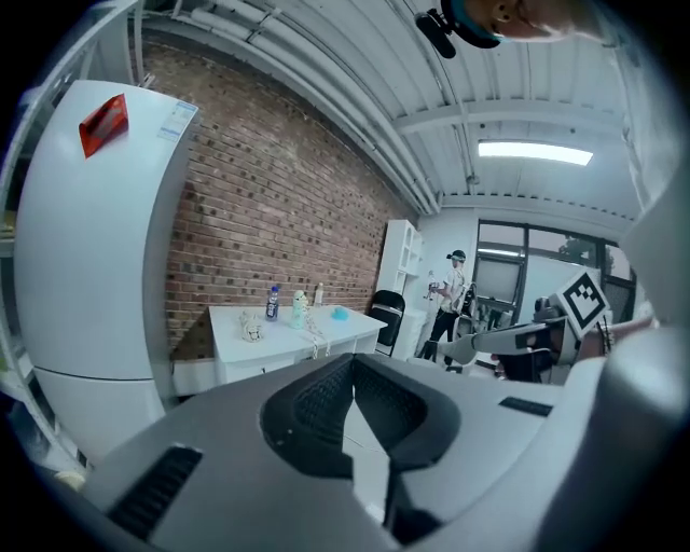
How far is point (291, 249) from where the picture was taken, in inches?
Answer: It's 48.2 inches away.
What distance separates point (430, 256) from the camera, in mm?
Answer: 2846 millimeters.
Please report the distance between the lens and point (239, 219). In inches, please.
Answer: Roughly 35.6 inches from the viewpoint.
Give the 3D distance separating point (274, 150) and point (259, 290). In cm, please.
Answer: Roughly 102.7 centimeters in a straight line.
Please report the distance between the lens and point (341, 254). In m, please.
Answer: Estimated at 1.638 meters.
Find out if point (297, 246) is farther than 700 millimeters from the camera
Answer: yes
